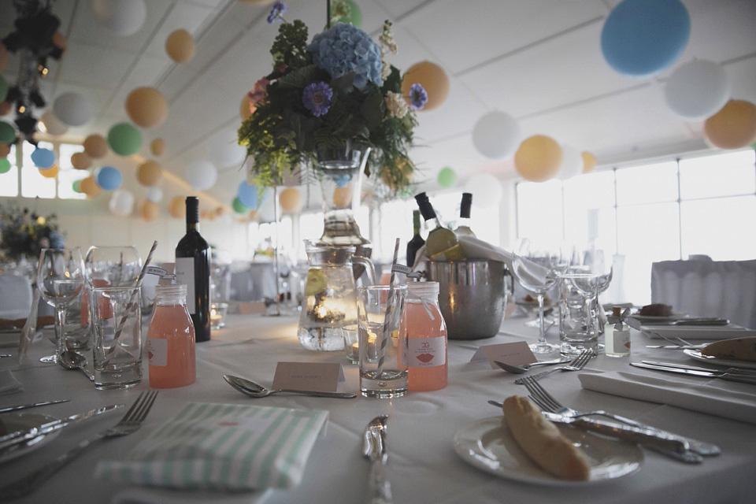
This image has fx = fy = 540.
How wide is the wine glass seen at (539, 277) from the gripper's point of view?
[A] 14.4 inches [B] 7.1 inches [C] 1.7 inches [D] 3.5 inches
Answer:
D
The green striped napkin seen at (223, 448), length end to end?
[A] 6.6 inches [B] 1.5 inches [C] 13.8 inches [D] 3.2 inches
Answer:
A
What does the wine glass seen at (539, 277) measure lengthwise?
[A] 23.4 inches [B] 4.1 inches [C] 13.1 inches [D] 7.4 inches
Answer:
D
How long is the wine bottle seen at (194, 272), measured along its longest visible side?
[A] 7.5 inches [B] 10.6 inches
Answer:
B
